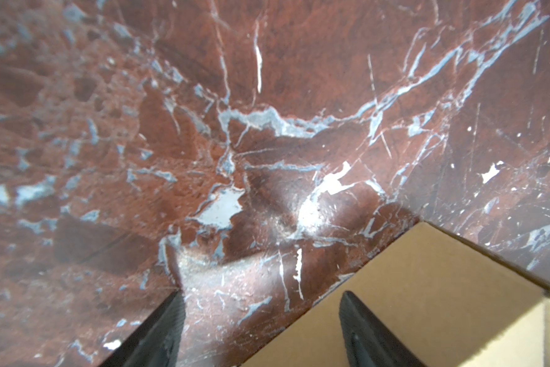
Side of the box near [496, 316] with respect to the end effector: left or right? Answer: right
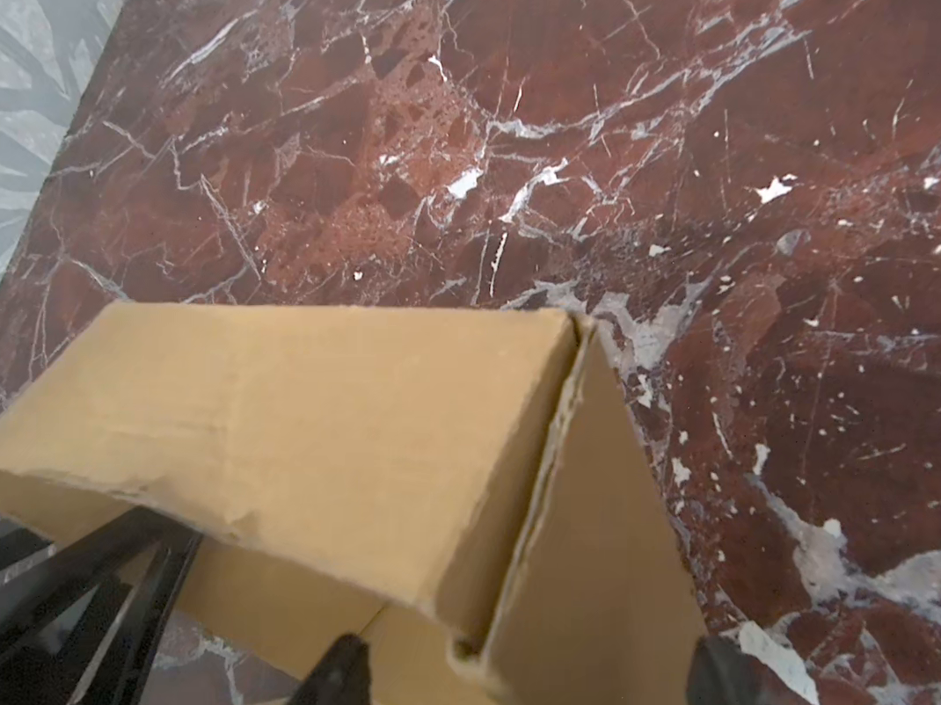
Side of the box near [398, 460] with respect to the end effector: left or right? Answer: left
